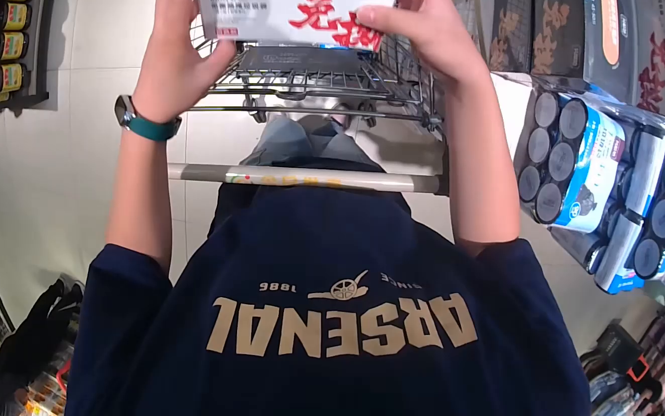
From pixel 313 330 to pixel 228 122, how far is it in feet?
3.98

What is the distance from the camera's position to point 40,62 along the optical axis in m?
0.95

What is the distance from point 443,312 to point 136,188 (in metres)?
0.30

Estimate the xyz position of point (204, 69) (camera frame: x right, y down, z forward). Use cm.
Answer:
(-10.7, -11.8, 22.9)

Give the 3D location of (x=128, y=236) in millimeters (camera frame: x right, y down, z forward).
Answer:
(-215, 35, 279)

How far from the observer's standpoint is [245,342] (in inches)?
8.16

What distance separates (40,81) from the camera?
0.99m

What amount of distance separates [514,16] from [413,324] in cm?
34.2

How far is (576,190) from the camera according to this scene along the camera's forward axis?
293mm

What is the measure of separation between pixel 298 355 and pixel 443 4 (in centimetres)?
30.6

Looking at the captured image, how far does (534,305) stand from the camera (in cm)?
23.7

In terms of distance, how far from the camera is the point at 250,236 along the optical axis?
13.92 inches

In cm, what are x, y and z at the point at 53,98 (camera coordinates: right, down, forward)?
(-152.6, -58.6, 110.7)

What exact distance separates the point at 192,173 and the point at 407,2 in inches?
14.72

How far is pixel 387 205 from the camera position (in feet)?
1.41

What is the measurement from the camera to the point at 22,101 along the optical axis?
982mm

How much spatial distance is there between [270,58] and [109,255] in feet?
1.68

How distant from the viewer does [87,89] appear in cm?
116.1
